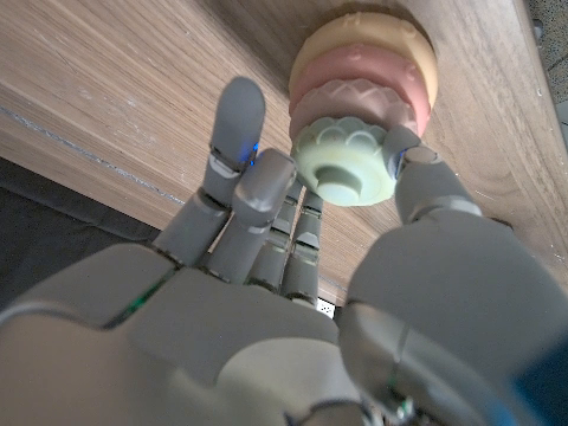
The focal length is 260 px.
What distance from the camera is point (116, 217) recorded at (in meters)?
0.62

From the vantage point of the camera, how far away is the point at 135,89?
0.25 metres

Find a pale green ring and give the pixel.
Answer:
(344, 168)

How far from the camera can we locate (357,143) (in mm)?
120

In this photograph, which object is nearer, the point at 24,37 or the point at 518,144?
the point at 518,144

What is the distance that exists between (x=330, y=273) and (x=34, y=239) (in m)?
0.61

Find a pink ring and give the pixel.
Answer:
(356, 88)

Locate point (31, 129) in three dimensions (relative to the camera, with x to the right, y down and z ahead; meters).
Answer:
(-0.358, -0.109, 0.377)

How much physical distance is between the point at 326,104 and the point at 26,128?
46.2 cm

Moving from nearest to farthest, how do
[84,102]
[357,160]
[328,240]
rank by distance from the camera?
[357,160] < [84,102] < [328,240]

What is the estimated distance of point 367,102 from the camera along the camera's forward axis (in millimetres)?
124

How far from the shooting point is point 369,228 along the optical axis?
1.182 feet

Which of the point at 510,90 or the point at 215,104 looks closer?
the point at 510,90

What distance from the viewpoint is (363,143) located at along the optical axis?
11.9cm

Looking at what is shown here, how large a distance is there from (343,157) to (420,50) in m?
0.07

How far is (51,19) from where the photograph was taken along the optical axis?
0.675ft

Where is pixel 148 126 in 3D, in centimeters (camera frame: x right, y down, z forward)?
(-14.8, -8.8, 29.2)

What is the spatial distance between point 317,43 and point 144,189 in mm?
415

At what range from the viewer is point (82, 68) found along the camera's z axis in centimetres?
24.3
